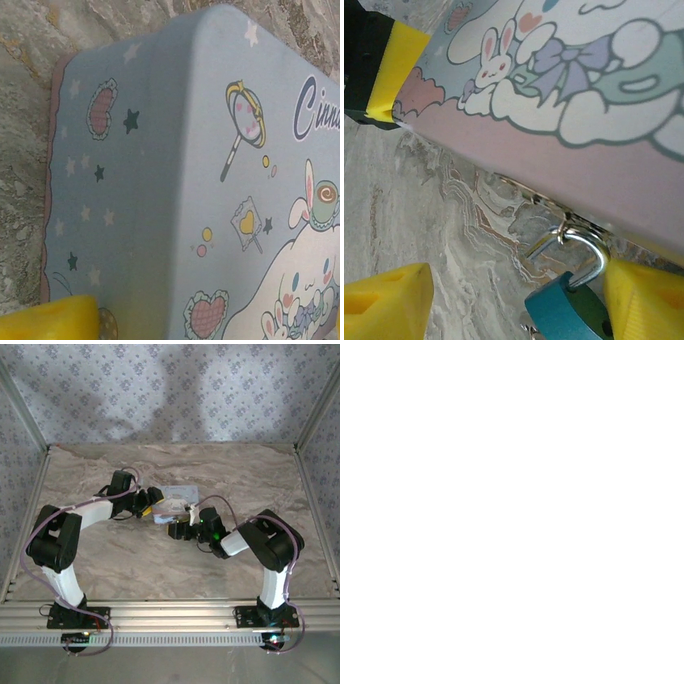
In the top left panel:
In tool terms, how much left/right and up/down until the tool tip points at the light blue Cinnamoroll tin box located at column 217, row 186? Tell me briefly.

Just 0.1 centimeters to the right and 3.8 centimeters up.

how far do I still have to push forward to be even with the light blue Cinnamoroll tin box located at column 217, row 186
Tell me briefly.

0.6 centimeters more.

